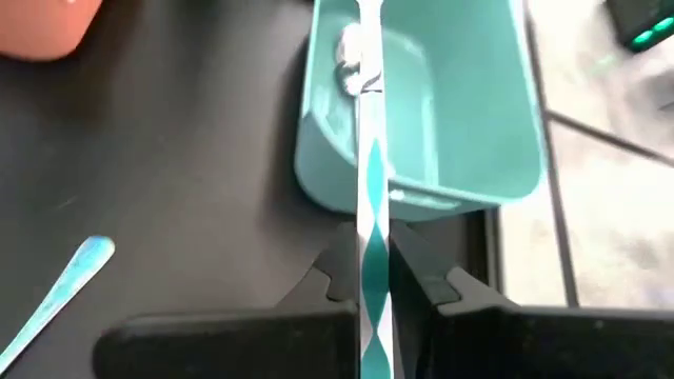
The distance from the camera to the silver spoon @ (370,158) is 96 mm.
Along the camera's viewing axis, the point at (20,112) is 257 mm out.
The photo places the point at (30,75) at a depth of 268 mm.
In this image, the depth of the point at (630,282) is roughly 1659 mm.
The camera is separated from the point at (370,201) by 95 mm.
